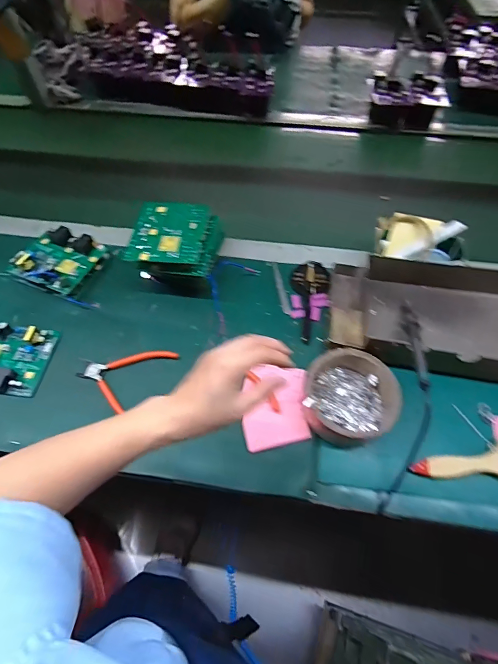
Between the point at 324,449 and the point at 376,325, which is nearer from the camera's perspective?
the point at 324,449

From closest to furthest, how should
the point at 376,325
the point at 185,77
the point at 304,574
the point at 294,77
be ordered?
1. the point at 376,325
2. the point at 185,77
3. the point at 294,77
4. the point at 304,574

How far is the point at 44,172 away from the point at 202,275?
0.535 m

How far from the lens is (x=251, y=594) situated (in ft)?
3.515

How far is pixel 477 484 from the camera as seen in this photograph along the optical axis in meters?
0.474

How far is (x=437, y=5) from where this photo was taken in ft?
4.722

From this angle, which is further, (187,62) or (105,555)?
(105,555)

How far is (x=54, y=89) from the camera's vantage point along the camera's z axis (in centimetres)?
94.9

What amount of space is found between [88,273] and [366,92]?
2.759 ft

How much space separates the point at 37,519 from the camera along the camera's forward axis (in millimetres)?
249

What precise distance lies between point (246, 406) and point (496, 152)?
959 mm

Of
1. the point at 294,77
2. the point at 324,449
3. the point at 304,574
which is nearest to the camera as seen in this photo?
the point at 324,449

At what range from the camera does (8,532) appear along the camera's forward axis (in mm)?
225

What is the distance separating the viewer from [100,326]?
60.6cm

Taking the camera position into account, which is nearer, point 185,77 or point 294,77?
point 185,77

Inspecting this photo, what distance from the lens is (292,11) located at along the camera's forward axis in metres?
1.021

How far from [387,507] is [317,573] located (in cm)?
89.2

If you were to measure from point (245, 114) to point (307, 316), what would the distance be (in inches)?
23.51

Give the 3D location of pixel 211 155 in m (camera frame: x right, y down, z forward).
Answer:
(-0.103, -0.490, 1.022)

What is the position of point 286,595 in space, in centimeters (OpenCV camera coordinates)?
(10.7, 74.6, 104.5)

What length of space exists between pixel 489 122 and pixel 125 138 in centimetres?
94.8

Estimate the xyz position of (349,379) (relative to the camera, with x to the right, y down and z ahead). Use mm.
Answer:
(147, 69, 540)

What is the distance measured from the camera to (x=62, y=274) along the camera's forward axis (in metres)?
0.617
